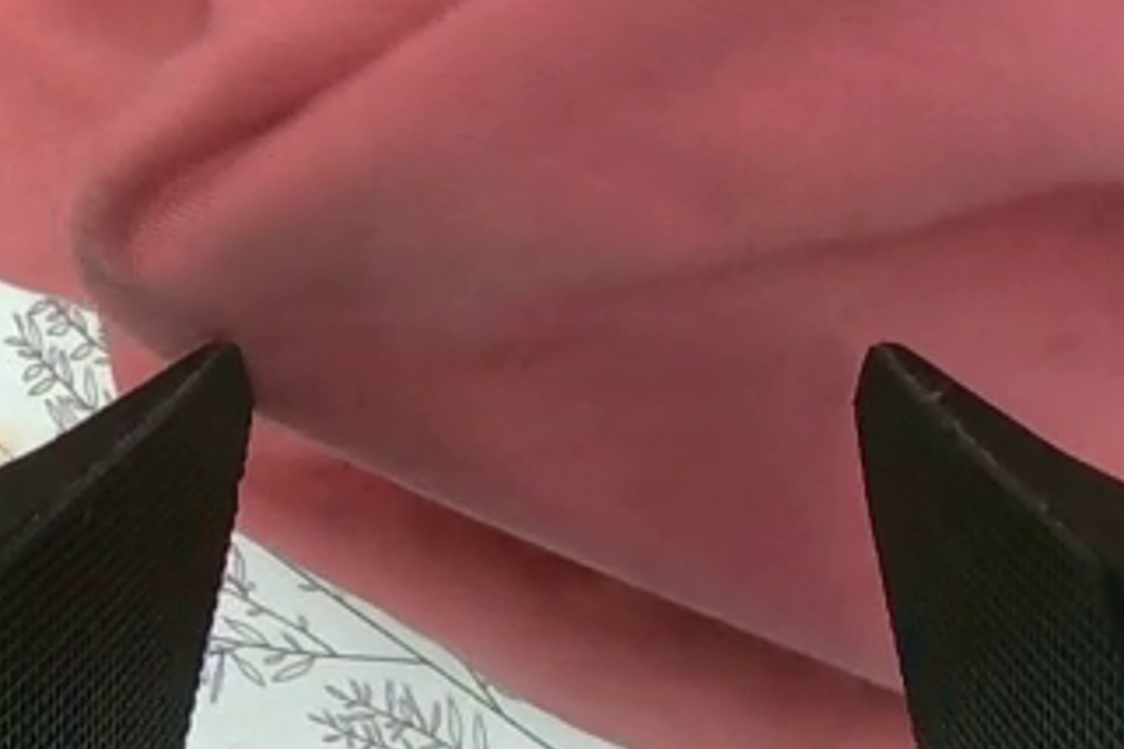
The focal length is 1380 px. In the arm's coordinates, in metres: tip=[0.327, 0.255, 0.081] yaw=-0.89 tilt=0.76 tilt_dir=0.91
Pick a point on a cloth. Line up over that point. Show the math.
Cloth: at (1115, 5)
Where the gripper would land: (588, 328)
Gap right in the picture ≈ 0.058 m
Gap up in the picture ≈ 0.039 m
Picture right, in the arm's axes = (cos(yaw), sin(yaw)) = (cos(-0.89), sin(-0.89)) = (0.629, -0.777)
Picture up, in the arm's axes = (-sin(yaw), cos(yaw)) = (0.777, 0.629)
Move = gap right × picture right + gap up × picture up = 0.058 × (0.629, -0.777) + 0.039 × (0.777, 0.629) = (0.067, -0.021) m
New position = tip + move = (0.327, 0.255) + (0.067, -0.021) = (0.394, 0.234) m
Distance to move = √(0.067² + (-0.021)²) = 0.070 m
Lined up before the move (within 0.02 m)? 0.070 ≥ 0.02, so no
